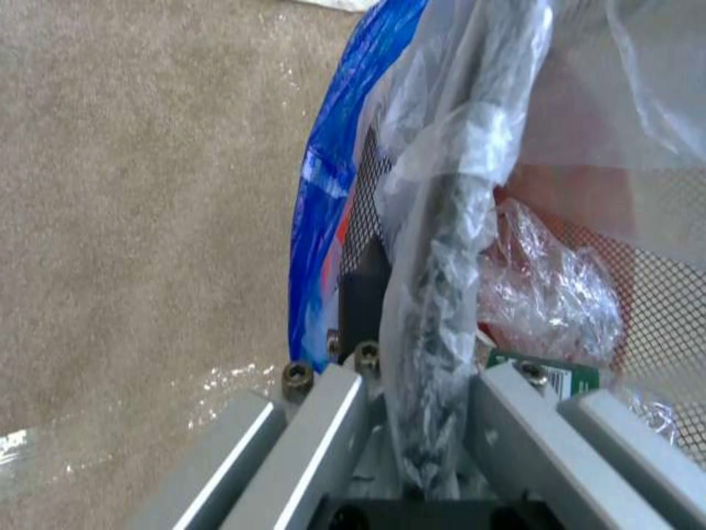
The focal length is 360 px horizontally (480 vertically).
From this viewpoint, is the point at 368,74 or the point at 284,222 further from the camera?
the point at 284,222

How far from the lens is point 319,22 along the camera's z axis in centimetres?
49.2

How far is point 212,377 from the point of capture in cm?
40.5

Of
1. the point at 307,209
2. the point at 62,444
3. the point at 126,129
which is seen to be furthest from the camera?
the point at 126,129

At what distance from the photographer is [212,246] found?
0.417 meters

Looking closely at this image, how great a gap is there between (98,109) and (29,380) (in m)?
0.217

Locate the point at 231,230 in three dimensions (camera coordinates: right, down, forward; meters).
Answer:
(-0.143, -0.031, 0.426)

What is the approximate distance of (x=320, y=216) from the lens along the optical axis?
0.173 meters

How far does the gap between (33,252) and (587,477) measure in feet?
1.514

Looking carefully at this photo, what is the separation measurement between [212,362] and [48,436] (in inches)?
6.10

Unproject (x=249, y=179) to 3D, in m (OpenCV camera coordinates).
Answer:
(-0.124, -0.078, 0.439)

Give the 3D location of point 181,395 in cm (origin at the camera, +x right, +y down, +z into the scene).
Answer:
(-18.7, 10.8, 39.2)

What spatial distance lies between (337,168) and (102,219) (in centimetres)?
32.7

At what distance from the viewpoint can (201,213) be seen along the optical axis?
41.5cm

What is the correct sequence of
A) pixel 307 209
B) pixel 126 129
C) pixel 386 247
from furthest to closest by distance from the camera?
pixel 126 129 > pixel 307 209 > pixel 386 247

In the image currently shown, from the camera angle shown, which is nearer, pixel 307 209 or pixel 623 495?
pixel 623 495

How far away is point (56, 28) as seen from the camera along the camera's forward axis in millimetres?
377

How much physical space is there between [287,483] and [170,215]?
39.4cm

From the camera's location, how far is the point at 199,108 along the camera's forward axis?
424mm

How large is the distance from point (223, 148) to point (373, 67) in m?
0.307

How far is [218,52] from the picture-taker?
438mm

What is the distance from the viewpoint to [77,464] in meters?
0.352

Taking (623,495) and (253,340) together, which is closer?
(623,495)
